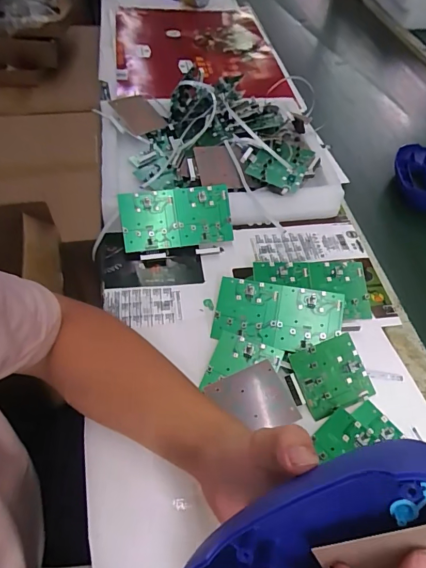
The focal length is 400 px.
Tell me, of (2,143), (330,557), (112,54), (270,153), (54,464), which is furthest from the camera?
(2,143)

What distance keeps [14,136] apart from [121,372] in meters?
0.904

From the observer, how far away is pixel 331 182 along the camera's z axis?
605 millimetres

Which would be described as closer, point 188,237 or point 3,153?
point 188,237

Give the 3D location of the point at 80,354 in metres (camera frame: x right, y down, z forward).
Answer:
(-0.120, 0.064, 0.361)

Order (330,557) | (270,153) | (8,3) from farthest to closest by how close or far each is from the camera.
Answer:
(8,3), (270,153), (330,557)

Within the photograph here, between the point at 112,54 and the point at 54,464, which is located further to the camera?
the point at 112,54

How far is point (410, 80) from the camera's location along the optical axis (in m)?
0.965

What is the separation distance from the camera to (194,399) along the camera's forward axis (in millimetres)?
331

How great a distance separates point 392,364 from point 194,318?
244mm

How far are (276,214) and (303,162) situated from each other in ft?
0.348

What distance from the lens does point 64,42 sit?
1273mm

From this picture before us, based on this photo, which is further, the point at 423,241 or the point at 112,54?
the point at 112,54

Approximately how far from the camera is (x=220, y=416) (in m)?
0.321

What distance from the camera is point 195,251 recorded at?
1.820 feet

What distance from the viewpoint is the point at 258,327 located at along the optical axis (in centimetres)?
47.2

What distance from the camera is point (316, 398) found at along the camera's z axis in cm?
42.1

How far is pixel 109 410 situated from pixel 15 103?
3.490ft

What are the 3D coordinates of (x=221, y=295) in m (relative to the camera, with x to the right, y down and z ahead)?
(0.011, 0.015, 0.491)

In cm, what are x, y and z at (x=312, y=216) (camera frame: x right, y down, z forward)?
(15.2, -10.2, 60.7)

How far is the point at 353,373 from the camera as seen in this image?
435mm

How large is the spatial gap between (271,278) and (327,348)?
114 millimetres

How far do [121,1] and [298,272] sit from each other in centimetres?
112.4
